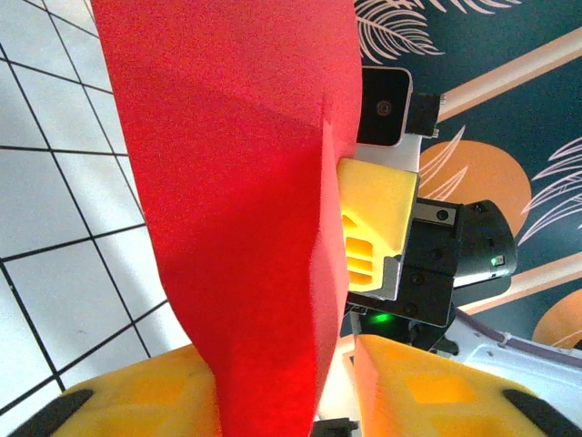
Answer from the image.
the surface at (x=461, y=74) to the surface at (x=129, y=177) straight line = 575 millimeters
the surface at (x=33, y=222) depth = 319 millimeters
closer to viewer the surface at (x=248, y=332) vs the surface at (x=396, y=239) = The surface at (x=248, y=332)
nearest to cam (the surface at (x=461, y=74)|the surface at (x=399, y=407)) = The surface at (x=399, y=407)
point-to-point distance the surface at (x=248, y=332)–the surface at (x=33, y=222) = 335 millimeters
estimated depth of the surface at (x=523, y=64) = 608 millimeters
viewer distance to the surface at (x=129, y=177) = 480 millimeters
